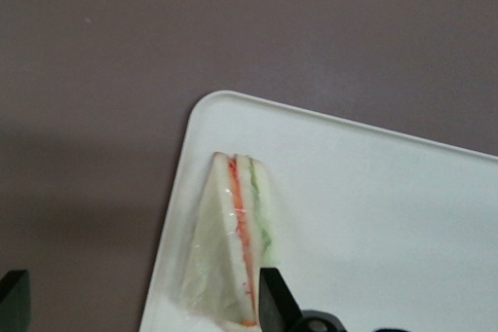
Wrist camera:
(1) Work out how long the sandwich is. Say it as you would aloud.
Solution: Sixteen centimetres
(2) check: width of the sandwich < 17 centimetres? Return a boolean.
Solution: True
(3) What's the distance from my viewpoint to the sandwich? Say it as you would aloud.
Solution: Thirty-five centimetres
(4) What is the depth value of the tray? Say it as you would aloud.
Solution: Thirty-eight centimetres
